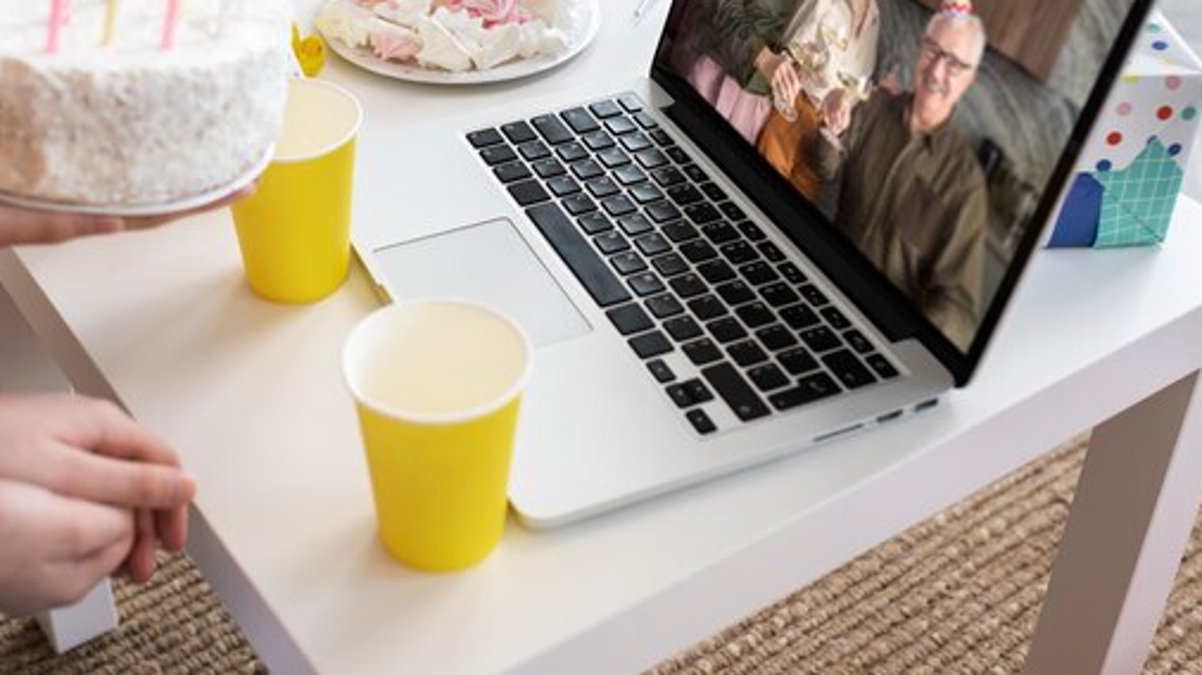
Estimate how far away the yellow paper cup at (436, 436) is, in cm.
68.7
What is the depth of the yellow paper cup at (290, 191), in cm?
83.8
